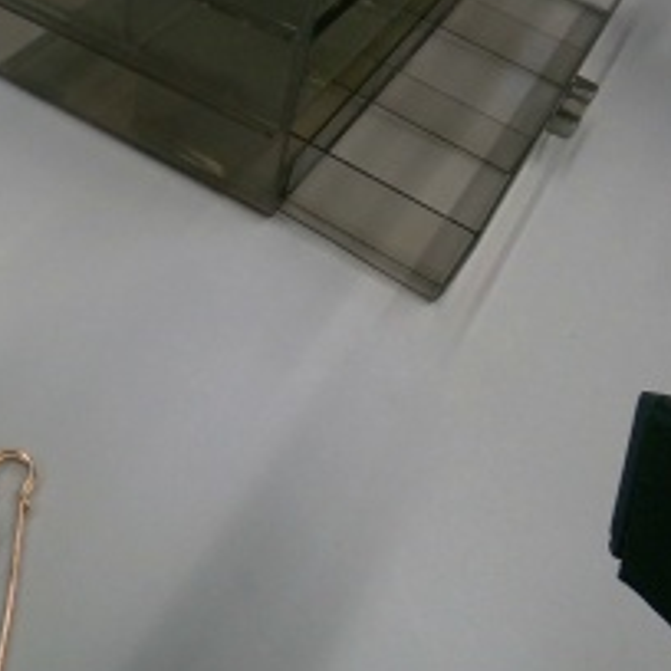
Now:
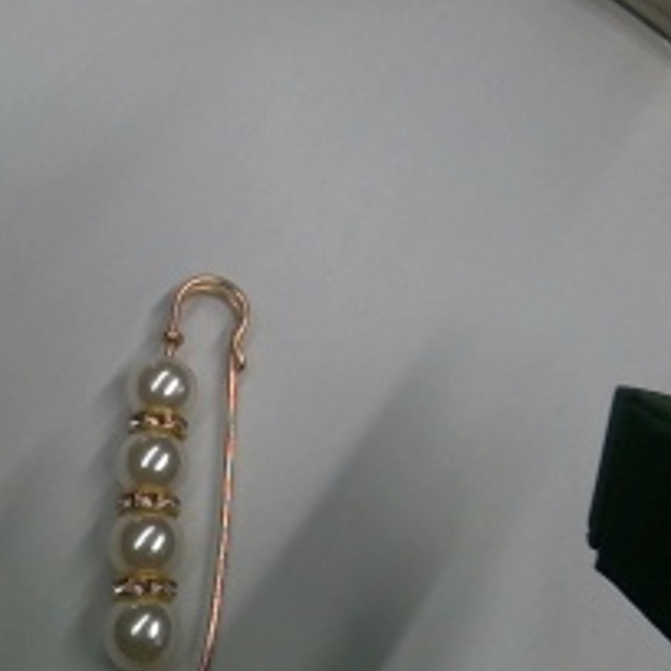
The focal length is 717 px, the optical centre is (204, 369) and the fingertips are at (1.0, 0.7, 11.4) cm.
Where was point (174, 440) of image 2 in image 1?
out of view
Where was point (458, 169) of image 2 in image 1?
[198, 359]
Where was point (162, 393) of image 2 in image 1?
out of view
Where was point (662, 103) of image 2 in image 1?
[353, 300]
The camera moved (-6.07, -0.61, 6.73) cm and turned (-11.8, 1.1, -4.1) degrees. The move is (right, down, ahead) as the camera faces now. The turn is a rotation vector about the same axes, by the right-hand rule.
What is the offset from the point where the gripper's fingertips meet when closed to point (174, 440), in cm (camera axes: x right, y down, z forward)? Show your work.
Match in image 1: out of view, so can't triangulate
Estimated depth ≈ 12.2 cm
Right of the camera = (x − centre x) × depth / focal length = (174 − 204) × 12.2 / 717 = -0.5 cm
Down from the camera = (y − centre y) × depth / focal length = (440 − 369) × 12.2 / 717 = 1.2 cm
From the fingertips = (right, down, depth) − fingertips = (-0.5, 1.2, 12.2) − (1.0, 0.7, 11.4) = (-1.5, 0.5, 0.8) cm
Is that point where the fingertips would close? maybe
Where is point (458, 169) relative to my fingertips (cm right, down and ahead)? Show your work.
Match in image 1: (198, 359)
Lens distortion: small
Corrected for the turn = (198, 359) rotated by (11.8, -1.1, 4.1) degrees = (190, 208)
Parallax in x = 190 − 458 = -268 px
Pixels from centre = 190 − 204 = -14 px
Depth = (focal length × move right − pixels from centre × move ahead) / parallax = (717 × (-6.07) − (-14) × 6.73) / (-268) = (-4352.19 − (-94.22)) / (-268) = -4257.97 / (-268) = 15.9 cm
Right of the camera = (x − centre x) × depth / focal length = (458 − 204) × 15.9 / 717 = 5.6 cm
Down from the camera = (y − centre y) × depth / focal length = (169 − 369) × 15.9 / 717 = -4.4 cm
From the fingertips = (right, down, depth) − fingertips = (5.6, -4.4, 15.9) − (1.0, 0.7, 11.4) = (4.6, -5.1, 4.5) cm
Is that point where the fingertips would close? no
